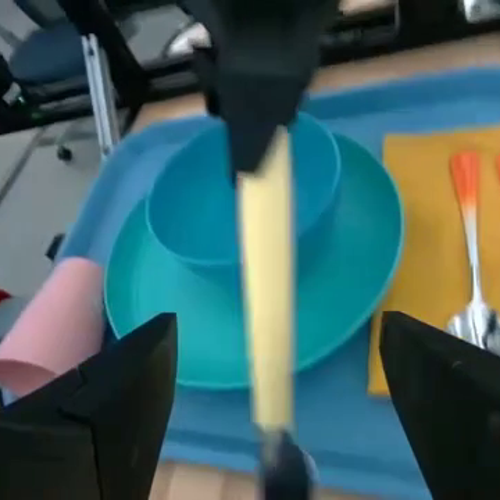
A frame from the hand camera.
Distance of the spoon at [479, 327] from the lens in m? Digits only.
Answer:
0.269
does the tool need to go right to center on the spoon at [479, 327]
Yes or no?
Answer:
Yes
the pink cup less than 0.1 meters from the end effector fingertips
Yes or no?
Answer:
No
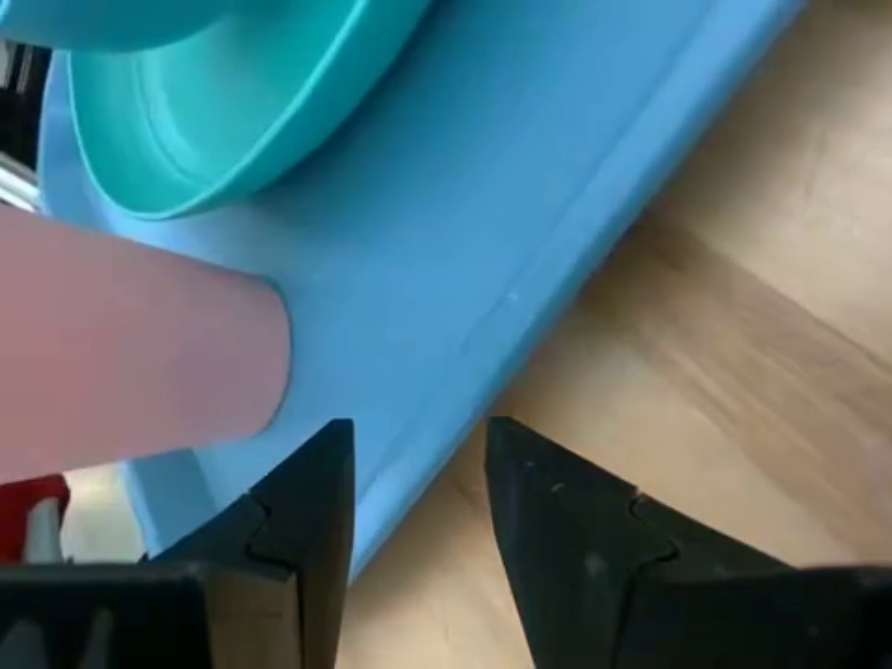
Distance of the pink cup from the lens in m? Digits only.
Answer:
0.139
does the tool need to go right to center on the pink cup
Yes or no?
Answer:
No
